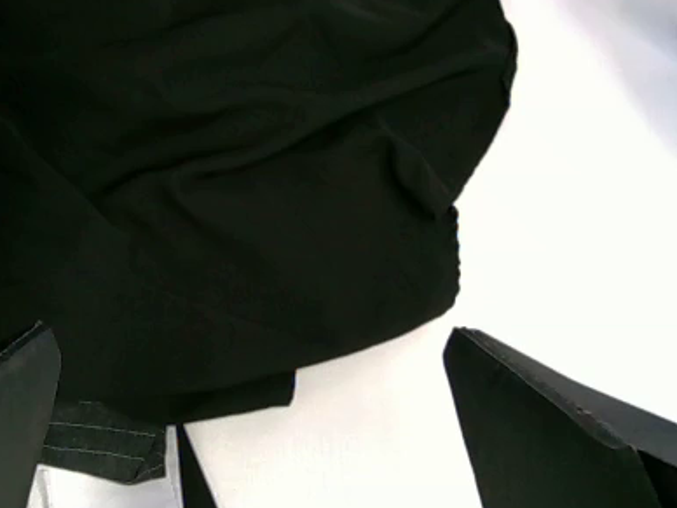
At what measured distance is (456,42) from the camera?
463mm

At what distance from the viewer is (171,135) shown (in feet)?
1.15

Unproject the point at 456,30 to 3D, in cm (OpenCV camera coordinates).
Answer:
(7.8, -14.9, 46.7)

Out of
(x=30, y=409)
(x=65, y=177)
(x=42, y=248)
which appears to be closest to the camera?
(x=30, y=409)

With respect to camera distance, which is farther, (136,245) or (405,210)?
(405,210)

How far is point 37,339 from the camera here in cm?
13.2

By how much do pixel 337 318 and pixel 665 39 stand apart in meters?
0.35

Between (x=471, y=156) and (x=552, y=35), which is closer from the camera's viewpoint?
(x=471, y=156)

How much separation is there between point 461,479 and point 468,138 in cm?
20.6

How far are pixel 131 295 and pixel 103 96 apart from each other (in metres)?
0.10

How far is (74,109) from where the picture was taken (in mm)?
325

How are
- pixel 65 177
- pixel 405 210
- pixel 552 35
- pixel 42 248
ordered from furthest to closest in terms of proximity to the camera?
pixel 552 35 → pixel 405 210 → pixel 65 177 → pixel 42 248

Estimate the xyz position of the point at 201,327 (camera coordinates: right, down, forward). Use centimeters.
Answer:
(-6.7, 3.6, 32.6)

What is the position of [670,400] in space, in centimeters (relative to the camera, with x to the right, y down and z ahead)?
(18.8, 8.4, 40.7)

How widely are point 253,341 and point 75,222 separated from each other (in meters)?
0.10

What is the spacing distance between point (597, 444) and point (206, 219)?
0.28 meters

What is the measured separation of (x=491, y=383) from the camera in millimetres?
129

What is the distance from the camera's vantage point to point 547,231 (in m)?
0.43

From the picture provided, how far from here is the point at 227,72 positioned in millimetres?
366

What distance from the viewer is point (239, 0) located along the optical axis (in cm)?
39.1

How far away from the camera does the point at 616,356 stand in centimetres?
41.0

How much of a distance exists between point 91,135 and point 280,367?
0.15 m

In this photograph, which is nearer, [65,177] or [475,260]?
[65,177]
